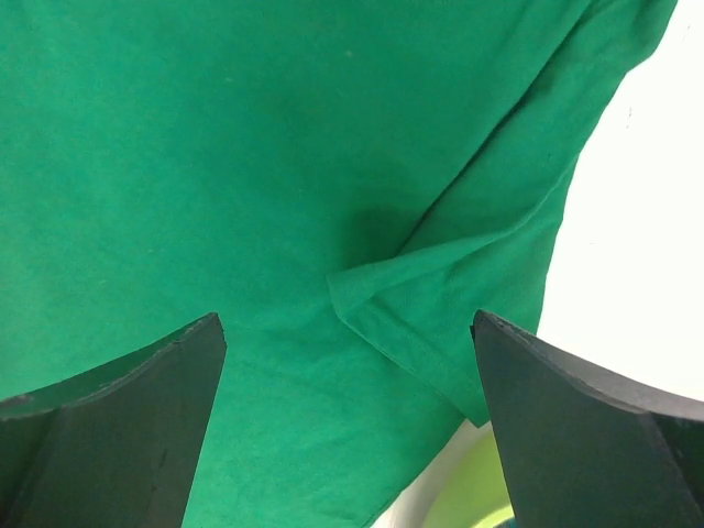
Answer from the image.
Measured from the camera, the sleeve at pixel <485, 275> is 0.248 m away.
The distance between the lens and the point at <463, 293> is 0.253 m.
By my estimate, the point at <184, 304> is 0.266 m from the camera.
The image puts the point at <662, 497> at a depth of 0.062 m.
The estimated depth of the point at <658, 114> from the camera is 0.220 m.
